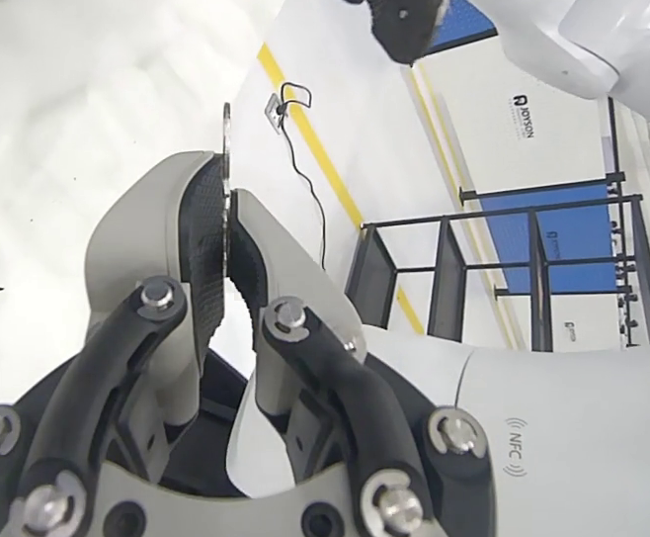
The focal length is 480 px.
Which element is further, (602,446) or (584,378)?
(584,378)

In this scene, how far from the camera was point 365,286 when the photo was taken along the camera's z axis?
7.855ft

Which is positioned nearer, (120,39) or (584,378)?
(120,39)

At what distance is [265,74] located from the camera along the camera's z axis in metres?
1.798

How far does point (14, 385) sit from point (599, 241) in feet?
11.633

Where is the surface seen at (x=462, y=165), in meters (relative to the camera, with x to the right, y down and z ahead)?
(1.175, -0.888, 4.253)

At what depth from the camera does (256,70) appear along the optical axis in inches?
68.71

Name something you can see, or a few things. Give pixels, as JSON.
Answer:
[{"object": "key", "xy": [226, 148]}]

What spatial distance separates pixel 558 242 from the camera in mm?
3356

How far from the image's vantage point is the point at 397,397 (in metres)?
0.089

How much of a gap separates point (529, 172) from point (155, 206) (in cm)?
445.7

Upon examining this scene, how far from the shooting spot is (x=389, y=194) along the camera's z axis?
309.9 cm

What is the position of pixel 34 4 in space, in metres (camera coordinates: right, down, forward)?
(-0.165, -0.150, 0.227)

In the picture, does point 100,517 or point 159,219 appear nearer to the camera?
point 100,517

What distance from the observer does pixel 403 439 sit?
77 millimetres

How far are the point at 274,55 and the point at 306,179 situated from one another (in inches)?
21.47

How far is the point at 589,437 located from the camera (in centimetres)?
35.1

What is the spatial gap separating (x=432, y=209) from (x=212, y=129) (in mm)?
3711
